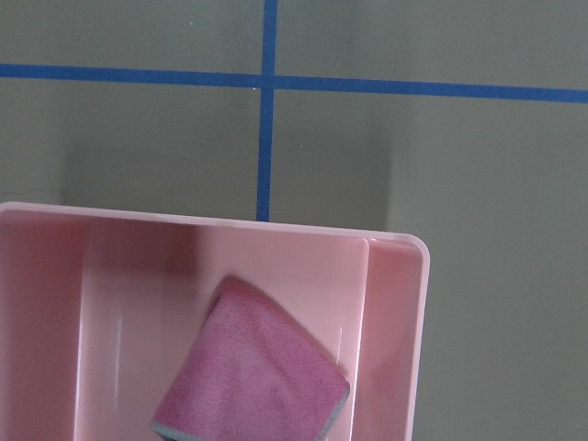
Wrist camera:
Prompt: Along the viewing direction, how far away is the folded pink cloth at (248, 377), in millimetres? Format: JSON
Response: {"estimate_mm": 315}

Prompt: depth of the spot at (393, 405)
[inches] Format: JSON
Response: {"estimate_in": 10.6}

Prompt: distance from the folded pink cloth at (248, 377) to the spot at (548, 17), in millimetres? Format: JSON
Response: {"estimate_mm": 363}

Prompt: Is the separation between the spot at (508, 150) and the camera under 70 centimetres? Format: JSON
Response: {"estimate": true}

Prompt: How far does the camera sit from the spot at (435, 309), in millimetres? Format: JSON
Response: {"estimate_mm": 346}

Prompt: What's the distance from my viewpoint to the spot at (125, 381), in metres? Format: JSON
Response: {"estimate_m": 0.336}

